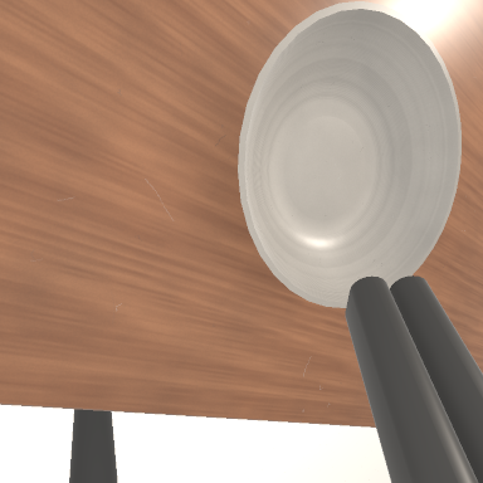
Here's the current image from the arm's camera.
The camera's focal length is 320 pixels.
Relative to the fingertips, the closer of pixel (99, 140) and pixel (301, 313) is pixel (301, 313).
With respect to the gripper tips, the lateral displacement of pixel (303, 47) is 2 centimeters left.
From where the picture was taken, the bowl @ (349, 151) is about 20 centimeters away.
